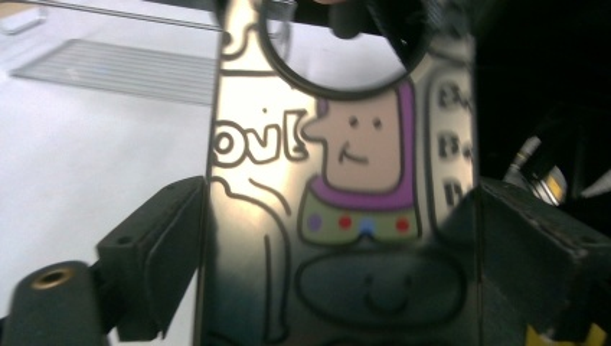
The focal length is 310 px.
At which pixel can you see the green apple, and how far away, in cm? Not visible
Quick one: depth of point (467, 227) (cm)? 8.0
What distance is the case at (339, 216) from the camera at (cm)? 8.0
